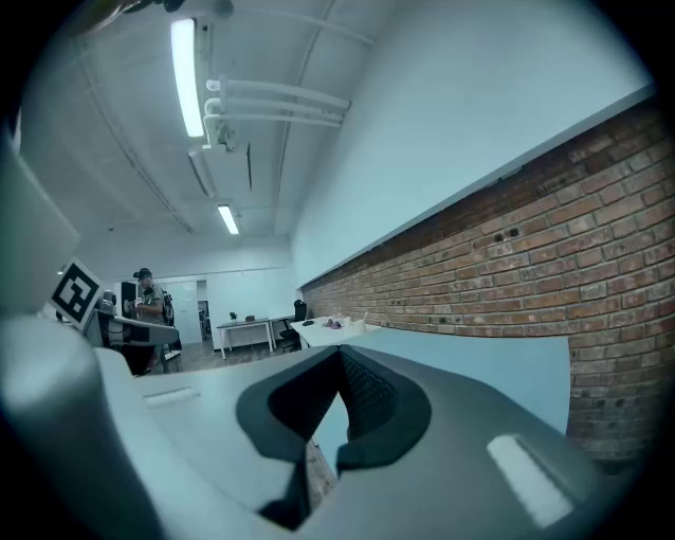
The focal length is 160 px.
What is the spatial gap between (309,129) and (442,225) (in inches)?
70.82

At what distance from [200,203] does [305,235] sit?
2242mm

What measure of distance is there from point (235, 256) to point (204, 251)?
873mm

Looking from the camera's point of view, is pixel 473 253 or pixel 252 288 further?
pixel 252 288

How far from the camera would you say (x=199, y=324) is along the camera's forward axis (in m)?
4.305

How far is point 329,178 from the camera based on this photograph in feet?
5.218

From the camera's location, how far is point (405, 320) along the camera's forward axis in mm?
1026

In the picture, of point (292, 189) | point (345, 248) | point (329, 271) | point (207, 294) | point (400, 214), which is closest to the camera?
point (400, 214)

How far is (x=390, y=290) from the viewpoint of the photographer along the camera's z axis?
1144mm

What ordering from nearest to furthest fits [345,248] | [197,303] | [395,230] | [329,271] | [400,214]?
[400,214]
[395,230]
[345,248]
[329,271]
[197,303]

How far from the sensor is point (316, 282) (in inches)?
111.05

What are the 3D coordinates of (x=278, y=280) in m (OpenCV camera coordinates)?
(-1.553, 0.267, 4.101)

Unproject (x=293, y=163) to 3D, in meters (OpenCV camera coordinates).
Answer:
(-0.622, -1.498, 1.978)

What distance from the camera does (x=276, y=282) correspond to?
13.347ft

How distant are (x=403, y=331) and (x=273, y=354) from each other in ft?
9.826

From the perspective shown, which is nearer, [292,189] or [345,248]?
[345,248]

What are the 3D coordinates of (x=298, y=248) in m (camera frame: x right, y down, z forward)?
(-0.813, -0.457, 3.307)

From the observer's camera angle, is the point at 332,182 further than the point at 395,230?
Yes

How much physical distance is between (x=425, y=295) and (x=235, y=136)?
235.1 cm

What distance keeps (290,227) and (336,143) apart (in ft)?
9.260

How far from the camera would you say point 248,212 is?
9.769 ft

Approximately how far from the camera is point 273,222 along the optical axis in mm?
3631

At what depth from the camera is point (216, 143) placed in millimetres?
1103
